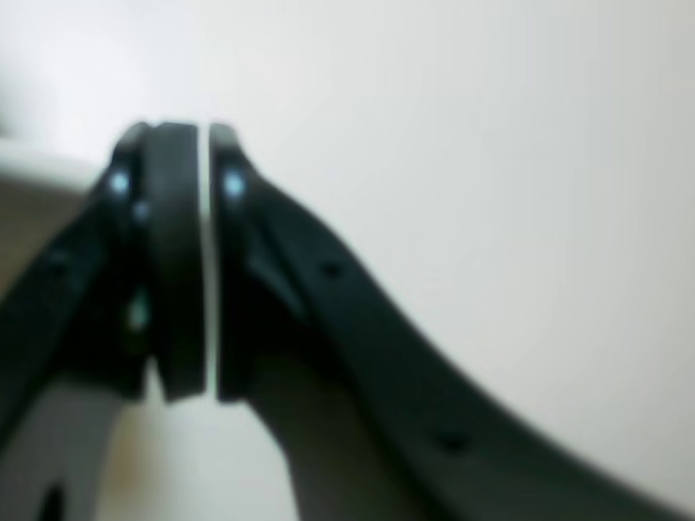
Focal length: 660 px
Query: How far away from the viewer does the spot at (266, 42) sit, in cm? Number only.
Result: 30.6
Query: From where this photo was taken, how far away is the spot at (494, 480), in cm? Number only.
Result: 5.8
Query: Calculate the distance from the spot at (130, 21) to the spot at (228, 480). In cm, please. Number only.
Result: 20.3
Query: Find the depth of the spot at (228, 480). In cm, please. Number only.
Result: 25.4
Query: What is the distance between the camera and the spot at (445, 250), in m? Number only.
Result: 0.314
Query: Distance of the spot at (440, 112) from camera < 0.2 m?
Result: no
